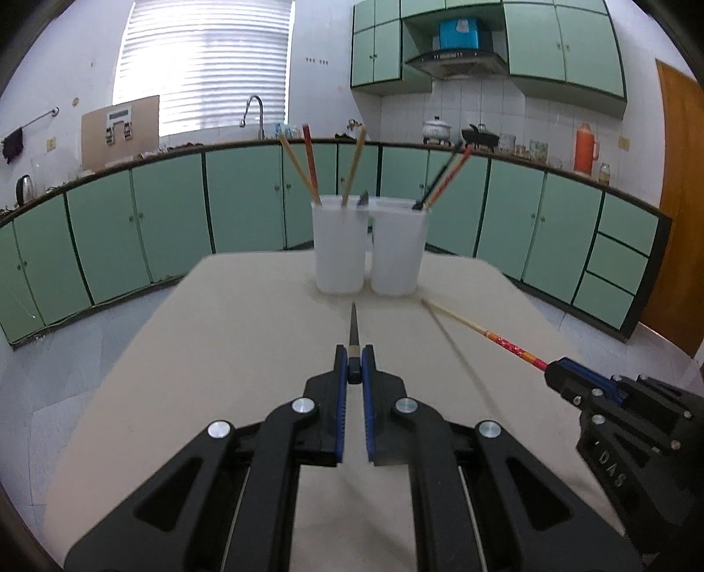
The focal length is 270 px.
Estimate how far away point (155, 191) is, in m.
1.097
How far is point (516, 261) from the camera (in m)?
1.458
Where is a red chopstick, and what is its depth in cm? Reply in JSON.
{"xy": [434, 197], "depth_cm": 30.5}
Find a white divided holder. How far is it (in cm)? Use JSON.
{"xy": [338, 229], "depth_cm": 32.2}
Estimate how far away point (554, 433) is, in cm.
16.4
